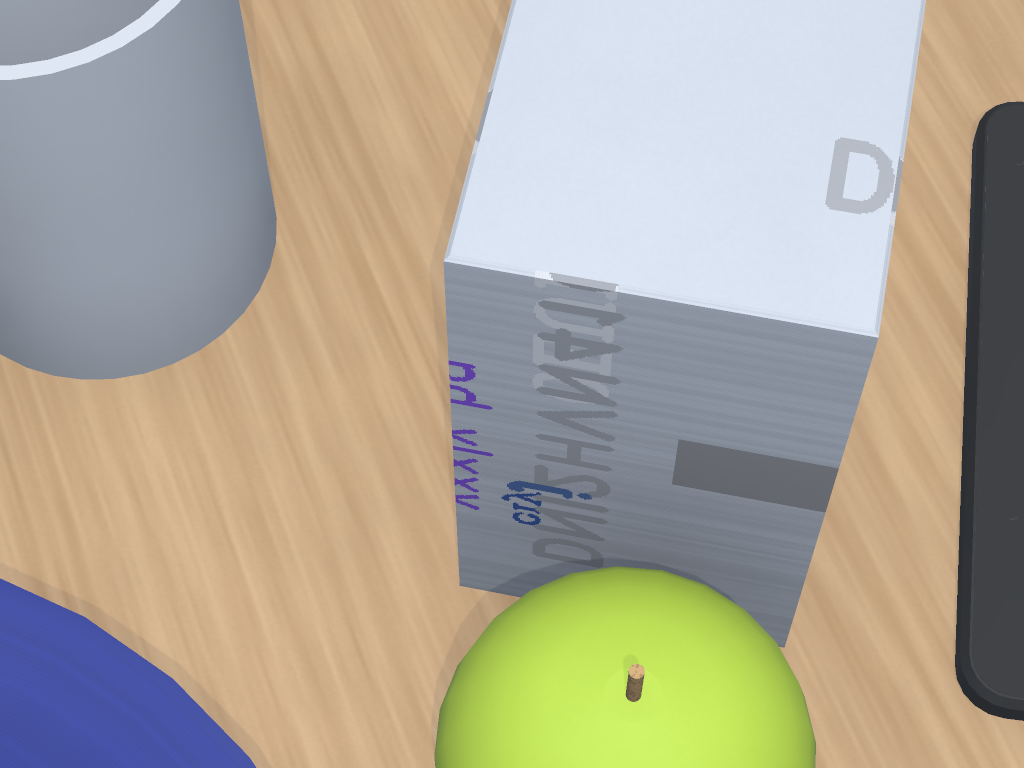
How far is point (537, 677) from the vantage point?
1.120 feet

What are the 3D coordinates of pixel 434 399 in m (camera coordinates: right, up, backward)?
(-0.016, -0.003, -0.432)

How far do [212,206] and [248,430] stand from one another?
5.0 centimetres

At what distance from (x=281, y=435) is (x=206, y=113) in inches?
2.96

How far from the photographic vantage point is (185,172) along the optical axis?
388 millimetres

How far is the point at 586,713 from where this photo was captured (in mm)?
336

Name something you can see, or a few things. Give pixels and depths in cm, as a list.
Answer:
- box (672, 286): 30.5 cm

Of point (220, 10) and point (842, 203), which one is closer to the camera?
point (842, 203)

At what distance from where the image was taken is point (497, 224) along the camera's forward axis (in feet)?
1.017

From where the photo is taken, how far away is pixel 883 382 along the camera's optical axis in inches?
17.08

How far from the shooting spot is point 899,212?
1.490 ft

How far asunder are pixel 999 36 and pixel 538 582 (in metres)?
0.175

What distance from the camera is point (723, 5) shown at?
1.083 ft

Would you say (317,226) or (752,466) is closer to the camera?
(752,466)

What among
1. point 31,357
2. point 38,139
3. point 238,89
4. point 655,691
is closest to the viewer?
point 655,691

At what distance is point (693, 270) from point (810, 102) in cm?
3.6

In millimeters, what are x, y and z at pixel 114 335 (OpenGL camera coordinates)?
(-79, 10, -419)

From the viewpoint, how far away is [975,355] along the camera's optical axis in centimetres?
42.8
